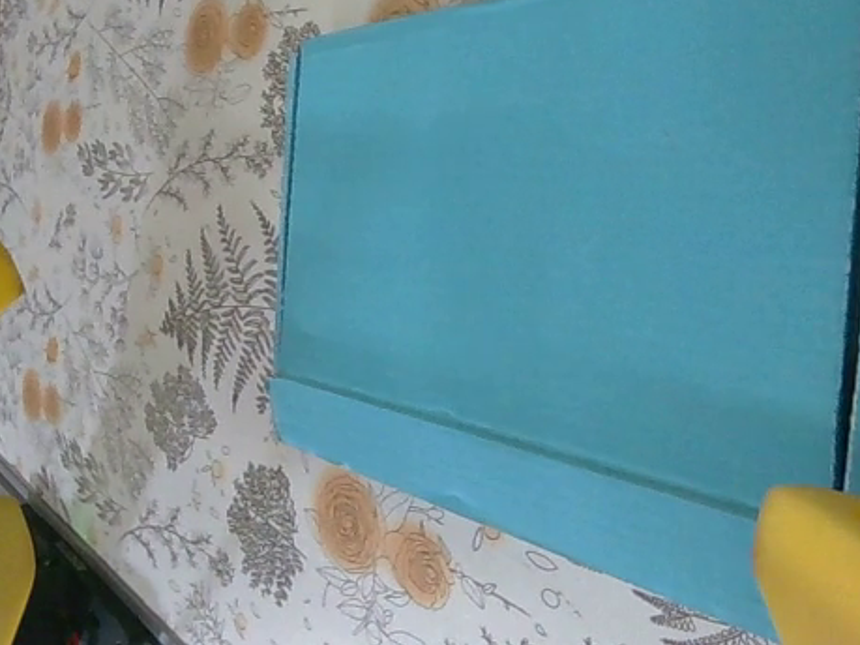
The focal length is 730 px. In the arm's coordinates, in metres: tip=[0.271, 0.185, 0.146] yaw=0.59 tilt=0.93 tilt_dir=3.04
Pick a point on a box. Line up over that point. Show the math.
Box: pixel (585, 210)
Where the gripper would land: (721, 429)
Offset right in the picture ≈ -0.031 m
Offset up in the picture ≈ 0.054 m
Picture right, in the arm's axes = (cos(yaw), sin(yaw)) = (cos(0.59), sin(0.59)) = (0.831, 0.556)
Picture up, in the arm's axes = (-sin(yaw), cos(yaw)) = (-0.556, 0.831)
Move = offset right · picture right + offset up · picture up = -0.031 · (0.831, 0.556) + 0.054 · (-0.556, 0.831) = (-0.056, 0.028) m
Target = tip + move = (0.271, 0.185) + (-0.056, 0.028) = (0.215, 0.213) m
Distance to move = √((-0.056)² + 0.028²) = 0.063 m
Lined up already (within 0.02 m)? 0.063 ≥ 0.02, so no
